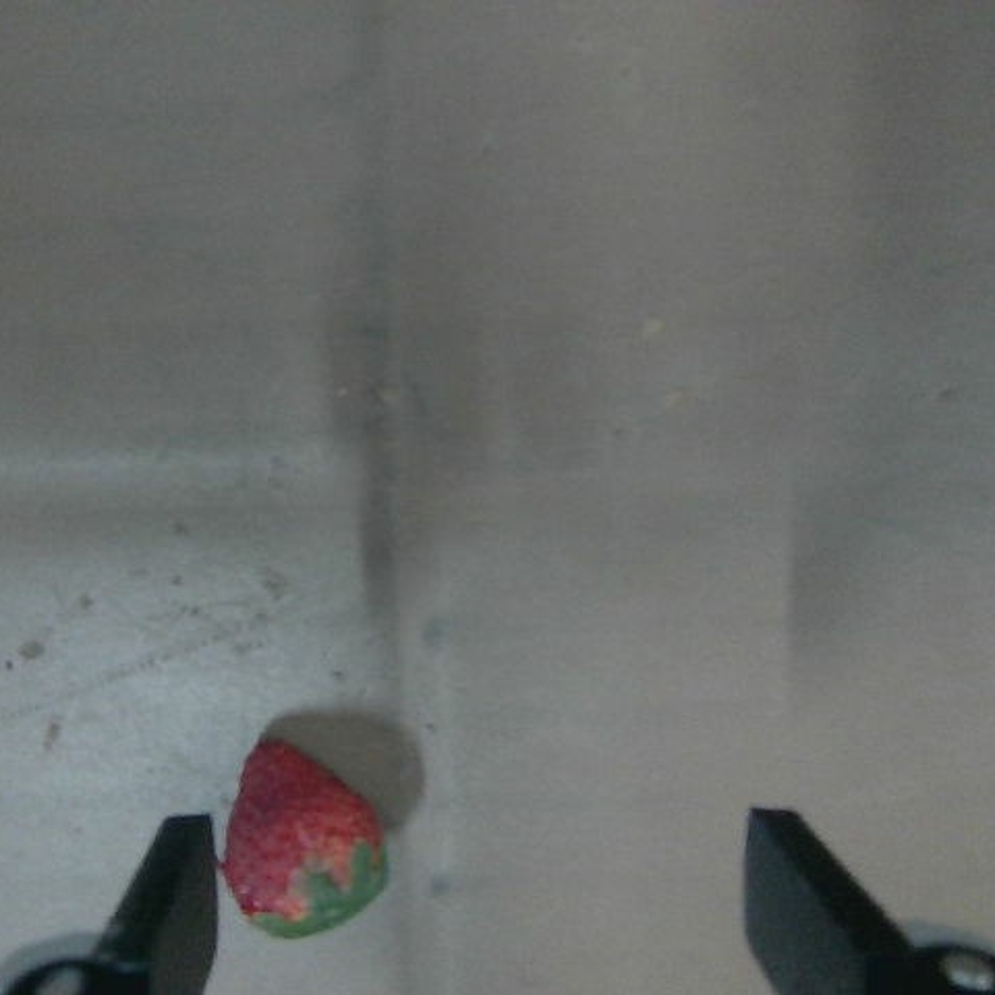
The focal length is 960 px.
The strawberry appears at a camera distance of 7 inches.
